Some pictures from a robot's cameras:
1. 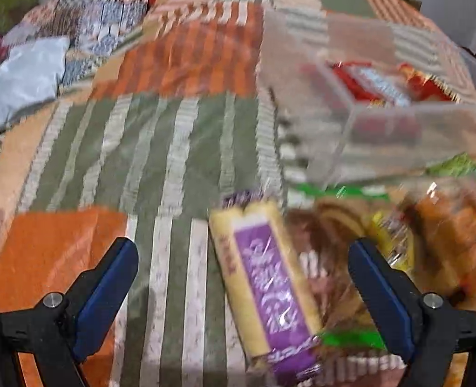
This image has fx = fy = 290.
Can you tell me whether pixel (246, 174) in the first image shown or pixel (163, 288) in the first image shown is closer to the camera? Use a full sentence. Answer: Between pixel (246, 174) in the first image shown and pixel (163, 288) in the first image shown, the one that comes first in depth is pixel (163, 288) in the first image shown.
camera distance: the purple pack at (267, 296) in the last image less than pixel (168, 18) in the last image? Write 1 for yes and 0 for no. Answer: 1
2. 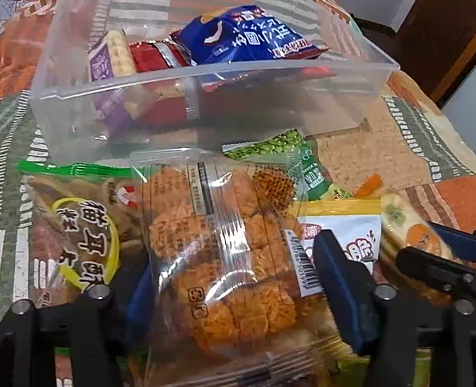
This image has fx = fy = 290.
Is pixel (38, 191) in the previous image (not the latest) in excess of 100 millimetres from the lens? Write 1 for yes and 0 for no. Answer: 1
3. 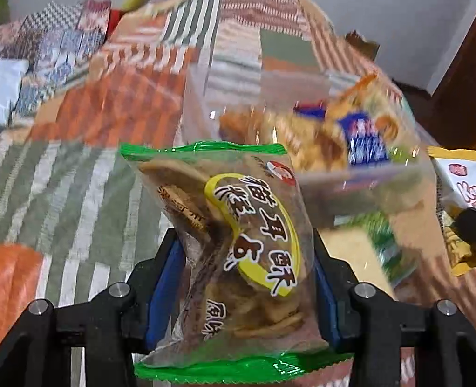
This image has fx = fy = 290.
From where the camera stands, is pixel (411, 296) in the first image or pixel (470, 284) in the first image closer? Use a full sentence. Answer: Of pixel (470, 284) in the first image and pixel (411, 296) in the first image, the one nearer the lens is pixel (411, 296) in the first image.
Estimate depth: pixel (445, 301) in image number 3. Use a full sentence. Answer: The camera sees pixel (445, 301) in image number 3 at a depth of 65 millimetres.
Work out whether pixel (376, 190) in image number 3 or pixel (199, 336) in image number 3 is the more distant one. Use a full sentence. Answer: Between pixel (199, 336) in image number 3 and pixel (376, 190) in image number 3, the one that lies farther from the camera is pixel (376, 190) in image number 3.
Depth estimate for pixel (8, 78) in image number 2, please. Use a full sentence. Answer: From where the picture was taken, pixel (8, 78) in image number 2 is about 192 millimetres away.
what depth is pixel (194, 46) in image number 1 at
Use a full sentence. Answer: The camera is separated from pixel (194, 46) in image number 1 by 311 millimetres.
